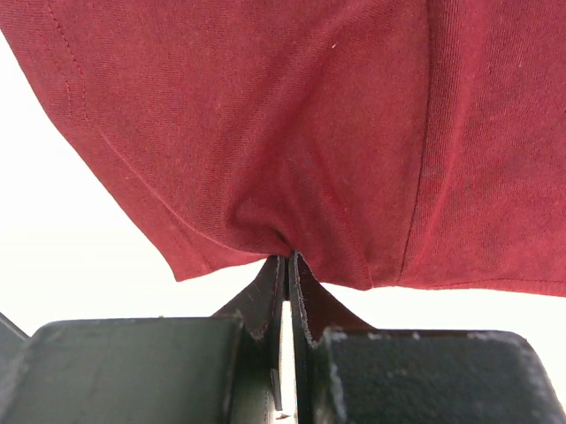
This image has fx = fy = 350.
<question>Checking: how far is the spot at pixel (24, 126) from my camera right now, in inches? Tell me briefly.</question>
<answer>From where the picture was taken, the spot at pixel (24, 126) is about 5.7 inches away.</answer>
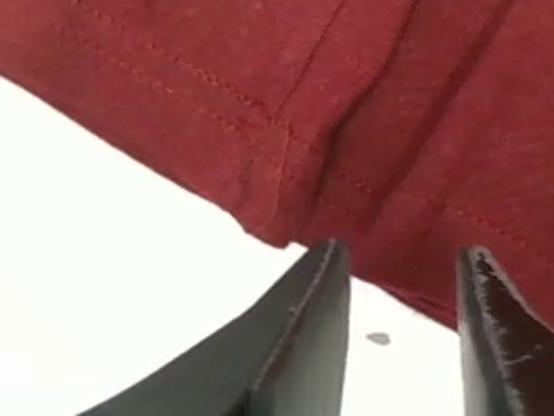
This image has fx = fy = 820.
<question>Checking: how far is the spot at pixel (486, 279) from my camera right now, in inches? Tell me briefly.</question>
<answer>From where the picture was taken, the spot at pixel (486, 279) is about 4.6 inches away.</answer>
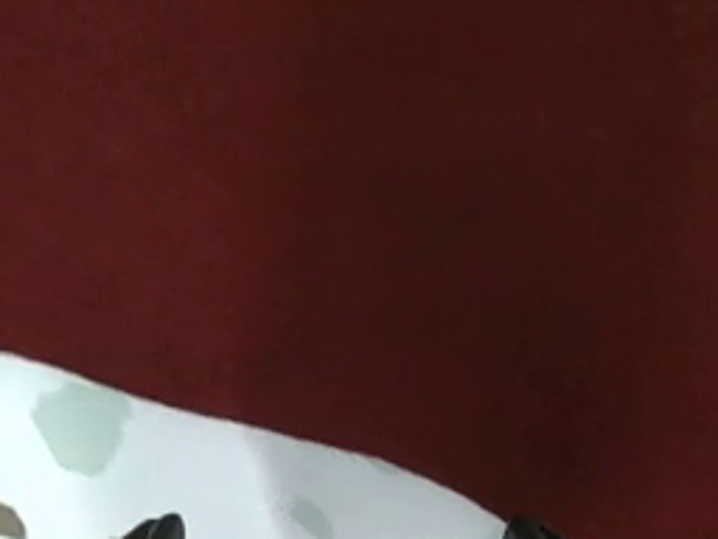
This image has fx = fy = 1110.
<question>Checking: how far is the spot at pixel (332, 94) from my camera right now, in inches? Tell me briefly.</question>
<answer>From where the picture was taken, the spot at pixel (332, 94) is about 5.6 inches away.</answer>
